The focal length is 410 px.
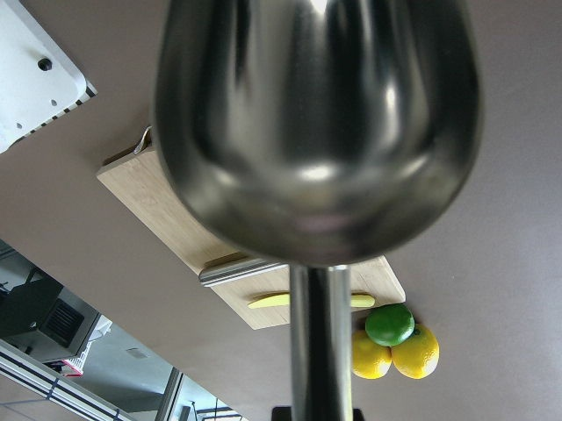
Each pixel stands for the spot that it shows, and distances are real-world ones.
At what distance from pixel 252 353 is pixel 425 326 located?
0.298 meters

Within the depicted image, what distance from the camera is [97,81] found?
386 millimetres

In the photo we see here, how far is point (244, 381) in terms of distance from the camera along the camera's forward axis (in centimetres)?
79.3

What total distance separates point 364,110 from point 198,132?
2.01 inches

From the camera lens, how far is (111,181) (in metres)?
0.448

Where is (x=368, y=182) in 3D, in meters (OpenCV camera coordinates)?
(0.026, -0.008, 0.121)

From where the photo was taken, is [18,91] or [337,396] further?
[18,91]

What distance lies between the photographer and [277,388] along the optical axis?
0.795 metres

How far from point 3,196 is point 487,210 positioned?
22.86 inches

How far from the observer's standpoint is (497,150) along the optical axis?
377 millimetres

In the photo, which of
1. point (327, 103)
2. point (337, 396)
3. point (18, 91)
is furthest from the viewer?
point (18, 91)

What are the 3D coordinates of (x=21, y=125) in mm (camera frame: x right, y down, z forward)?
(-269, -86, 417)

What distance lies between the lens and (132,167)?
43.0 cm

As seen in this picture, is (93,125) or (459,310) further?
(459,310)

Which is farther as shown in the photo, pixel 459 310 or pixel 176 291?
pixel 176 291

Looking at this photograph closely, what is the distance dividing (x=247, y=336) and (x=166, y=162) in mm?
585

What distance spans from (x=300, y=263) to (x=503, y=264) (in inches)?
17.70

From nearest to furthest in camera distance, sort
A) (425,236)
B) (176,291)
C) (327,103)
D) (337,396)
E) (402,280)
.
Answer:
1. (337,396)
2. (327,103)
3. (425,236)
4. (402,280)
5. (176,291)

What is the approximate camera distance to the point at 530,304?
51.7cm

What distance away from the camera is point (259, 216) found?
12.0 cm

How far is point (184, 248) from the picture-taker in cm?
51.1

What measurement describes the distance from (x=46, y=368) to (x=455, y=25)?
133.1 centimetres

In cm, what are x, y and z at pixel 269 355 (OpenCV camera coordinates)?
(-2.3, 25.5, 70.7)
